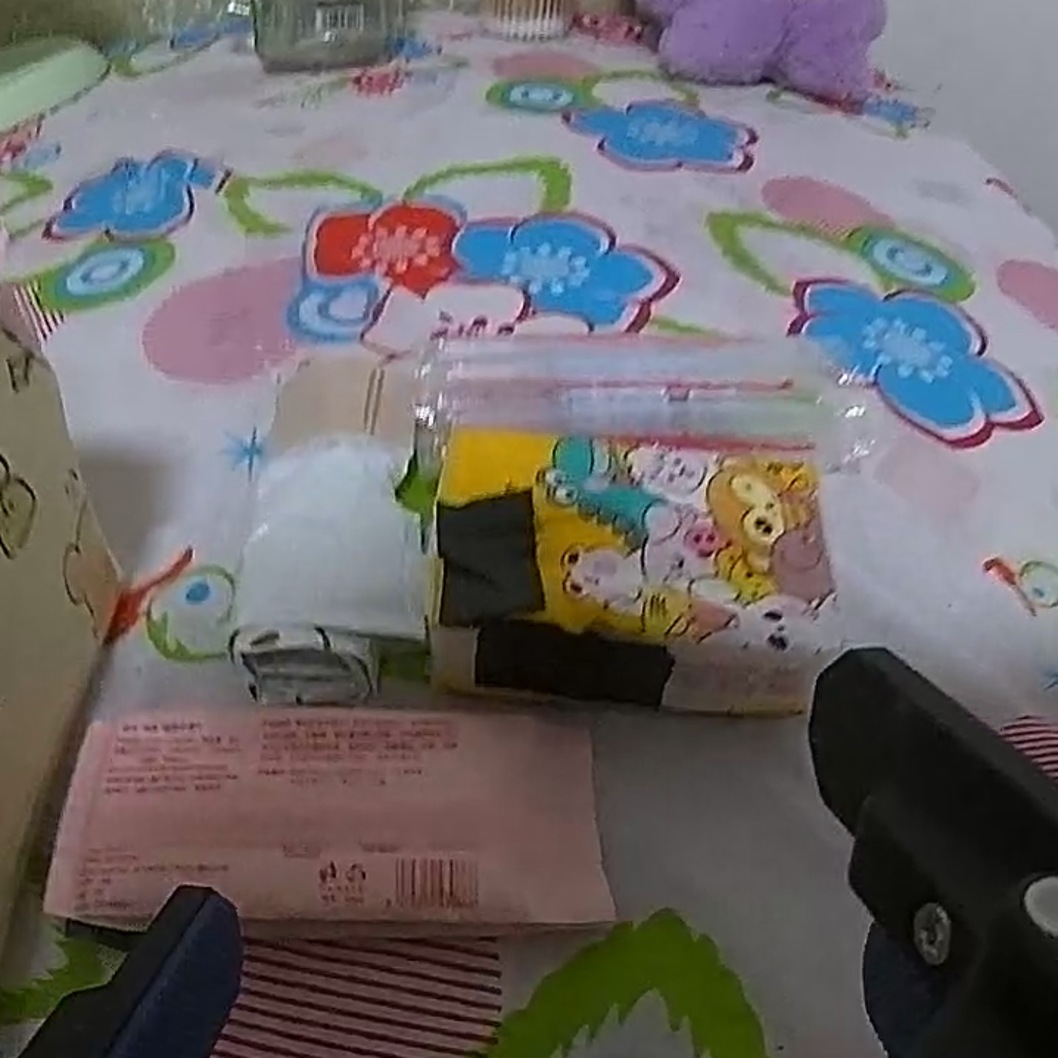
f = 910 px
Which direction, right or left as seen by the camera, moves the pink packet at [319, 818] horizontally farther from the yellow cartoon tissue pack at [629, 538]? Left.
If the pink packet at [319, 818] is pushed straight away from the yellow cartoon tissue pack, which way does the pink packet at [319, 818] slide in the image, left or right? Left.
